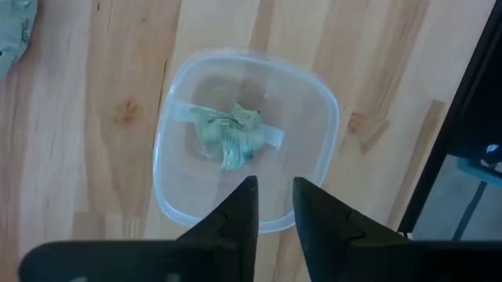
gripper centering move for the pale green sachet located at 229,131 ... left by 2.6 centimetres; up by 0.6 centimetres
